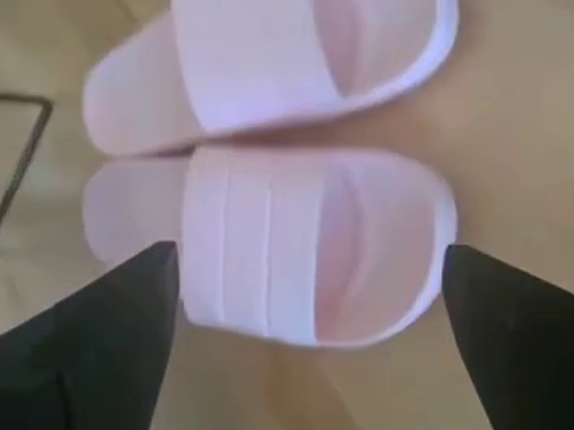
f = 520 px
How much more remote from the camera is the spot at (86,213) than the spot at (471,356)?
26.0 centimeters
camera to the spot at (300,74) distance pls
23.2 centimeters
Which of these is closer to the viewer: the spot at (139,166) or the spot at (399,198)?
The spot at (399,198)
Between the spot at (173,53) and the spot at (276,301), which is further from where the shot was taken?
The spot at (173,53)
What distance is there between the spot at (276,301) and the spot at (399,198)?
7.3 centimeters
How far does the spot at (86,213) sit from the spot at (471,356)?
31.4 centimeters
